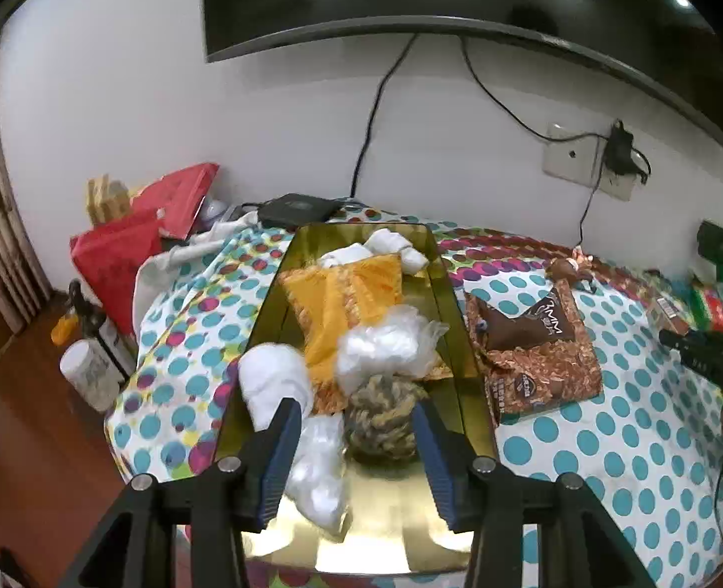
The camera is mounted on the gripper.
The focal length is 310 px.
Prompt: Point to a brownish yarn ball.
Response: (381, 418)

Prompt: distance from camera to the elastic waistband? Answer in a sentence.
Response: I don't see the elastic waistband anywhere in the frame.

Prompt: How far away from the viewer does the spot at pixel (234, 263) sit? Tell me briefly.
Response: 39.4 cm or so.

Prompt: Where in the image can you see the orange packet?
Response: (346, 298)

